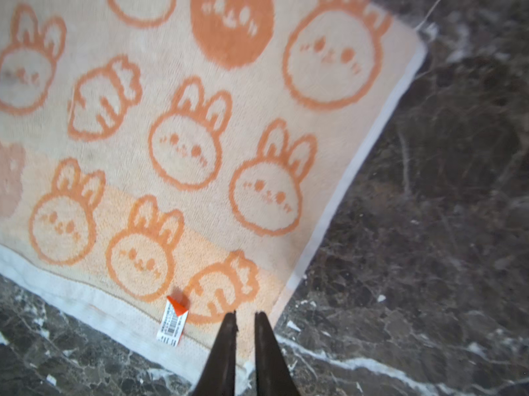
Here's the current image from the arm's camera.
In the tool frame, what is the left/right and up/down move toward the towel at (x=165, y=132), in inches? left by 1.9 inches; up by 2.3 inches
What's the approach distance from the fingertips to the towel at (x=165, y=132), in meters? 0.085 meters
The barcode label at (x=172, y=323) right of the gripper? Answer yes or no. no
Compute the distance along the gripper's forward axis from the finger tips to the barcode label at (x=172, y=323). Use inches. 1.7 inches
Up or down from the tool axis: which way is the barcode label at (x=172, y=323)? down
